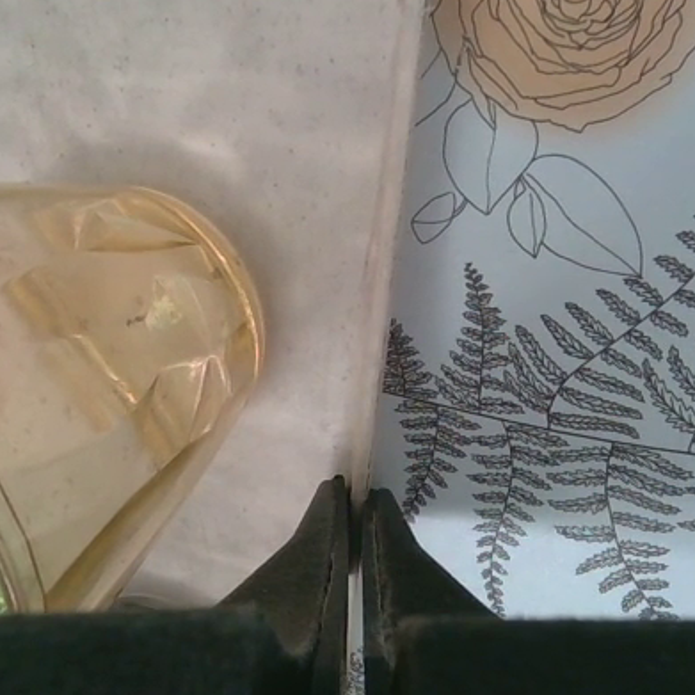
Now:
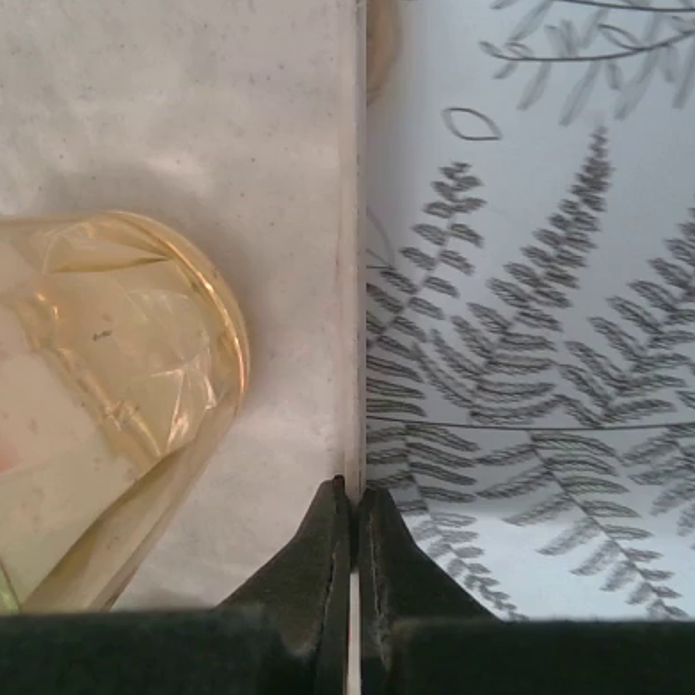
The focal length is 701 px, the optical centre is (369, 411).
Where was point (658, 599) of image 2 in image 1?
out of view
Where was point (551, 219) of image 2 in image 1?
out of view
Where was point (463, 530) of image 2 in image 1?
[652, 561]
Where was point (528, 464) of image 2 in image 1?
out of view
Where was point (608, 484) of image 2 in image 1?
out of view
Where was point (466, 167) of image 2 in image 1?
out of view
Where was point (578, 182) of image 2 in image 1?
out of view
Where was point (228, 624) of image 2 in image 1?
on the gripper
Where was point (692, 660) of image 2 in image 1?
on the gripper
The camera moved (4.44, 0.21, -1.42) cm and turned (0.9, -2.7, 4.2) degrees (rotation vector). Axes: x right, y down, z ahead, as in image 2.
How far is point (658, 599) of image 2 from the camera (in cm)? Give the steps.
Match in image 1: out of view, so can't triangulate
Depth by eye ≈ 14.0 cm
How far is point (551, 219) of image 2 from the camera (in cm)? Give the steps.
Match in image 1: out of view, so can't triangulate
Depth by eye ≈ 11.5 cm
